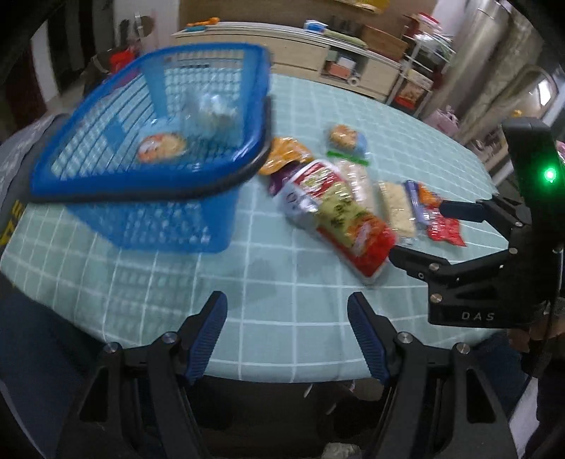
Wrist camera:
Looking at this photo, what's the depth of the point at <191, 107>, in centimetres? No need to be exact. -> Roughly 21 cm from the viewpoint.
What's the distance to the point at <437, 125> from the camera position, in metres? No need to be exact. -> 1.26 m.
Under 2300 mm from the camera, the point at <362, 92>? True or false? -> true
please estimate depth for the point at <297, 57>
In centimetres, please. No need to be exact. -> 111 cm, roughly.
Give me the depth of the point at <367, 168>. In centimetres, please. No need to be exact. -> Roughly 31 cm from the viewpoint.
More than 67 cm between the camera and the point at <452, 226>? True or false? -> false
